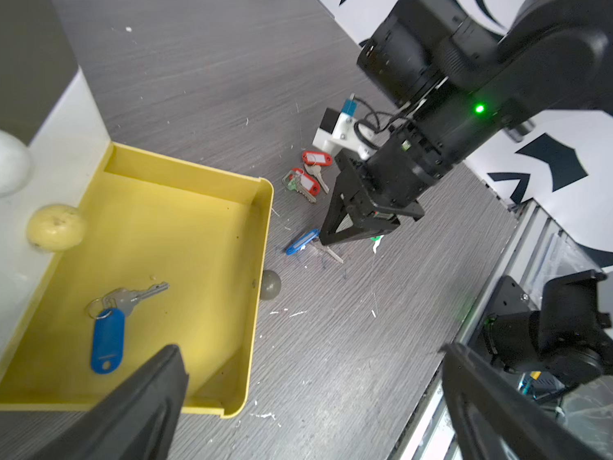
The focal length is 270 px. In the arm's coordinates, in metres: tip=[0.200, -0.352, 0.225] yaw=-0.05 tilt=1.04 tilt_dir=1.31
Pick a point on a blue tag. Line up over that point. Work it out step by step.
Blue tag: pixel (108, 342)
Spot straight below the gripper: (243, 372)
Gap right in the image ~ -0.114 m
Gap up in the image ~ 0.021 m
Image right, in the arm's axes = (cos(yaw), sin(yaw)) = (cos(-0.05), sin(-0.05)) = (0.999, -0.050)
Image up, in the arm's axes = (-sin(yaw), cos(yaw)) = (0.050, 0.999)
Move = gap right * image right + gap up * image up = -0.114 * (0.999, -0.050) + 0.021 * (0.050, 0.999) = (-0.113, 0.027) m
Goal = tip + move = (0.200, -0.352) + (-0.113, 0.027) = (0.087, -0.325) m
Length of the move = sqrt((-0.113)**2 + 0.027**2) = 0.116 m
Lined up before moving (within 0.02 m)? 0.116 >= 0.02, so no
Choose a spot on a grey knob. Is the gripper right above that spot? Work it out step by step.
Grey knob: pixel (270, 285)
Spot straight below the gripper: (243, 372)
Gap right in the image ~ 0.019 m
Gap up in the image ~ 0.071 m
Image right, in the arm's axes = (cos(yaw), sin(yaw)) = (cos(-0.05), sin(-0.05)) = (0.999, -0.050)
Image up, in the arm's axes = (-sin(yaw), cos(yaw)) = (0.050, 0.999)
Move = gap right * image right + gap up * image up = 0.019 * (0.999, -0.050) + 0.071 * (0.050, 0.999) = (0.023, 0.070) m
Goal = tip + move = (0.200, -0.352) + (0.023, 0.070) = (0.223, -0.282) m
Length of the move = sqrt(0.023**2 + 0.070**2) = 0.074 m
Lined up (within 0.02 m)? 0.074 >= 0.02, so no
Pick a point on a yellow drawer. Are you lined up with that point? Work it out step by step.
Yellow drawer: pixel (181, 224)
Spot straight below the gripper: (243, 372)
Gap right in the image ~ -0.079 m
Gap up in the image ~ 0.135 m
Image right, in the arm's axes = (cos(yaw), sin(yaw)) = (cos(-0.05), sin(-0.05)) = (0.999, -0.050)
Image up, in the arm's axes = (-sin(yaw), cos(yaw)) = (0.050, 0.999)
Move = gap right * image right + gap up * image up = -0.079 * (0.999, -0.050) + 0.135 * (0.050, 0.999) = (-0.072, 0.139) m
Goal = tip + move = (0.200, -0.352) + (-0.072, 0.139) = (0.128, -0.213) m
Length of the move = sqrt((-0.072)**2 + 0.139**2) = 0.157 m
Lined up (within 0.02 m)? 0.157 >= 0.02, so no
